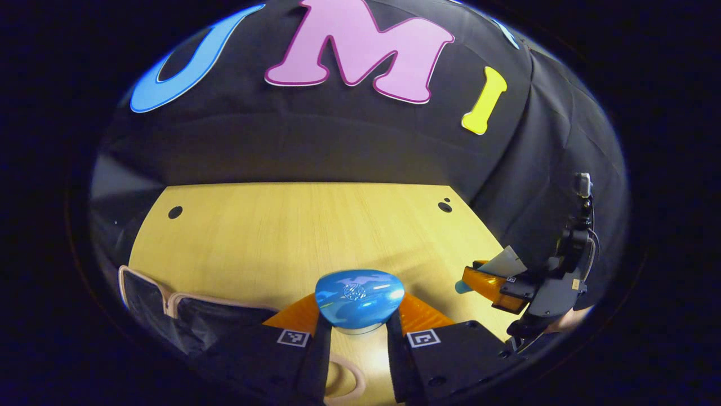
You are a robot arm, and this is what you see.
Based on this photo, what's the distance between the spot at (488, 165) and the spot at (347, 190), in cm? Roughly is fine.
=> 62 centimeters.
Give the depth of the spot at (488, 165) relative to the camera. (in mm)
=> 650 millimeters.
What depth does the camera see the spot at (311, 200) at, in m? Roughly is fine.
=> 0.49 meters.
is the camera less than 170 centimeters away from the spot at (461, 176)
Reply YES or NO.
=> YES.
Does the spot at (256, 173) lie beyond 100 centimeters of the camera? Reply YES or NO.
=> NO.
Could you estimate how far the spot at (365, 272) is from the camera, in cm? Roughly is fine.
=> 10 centimeters.
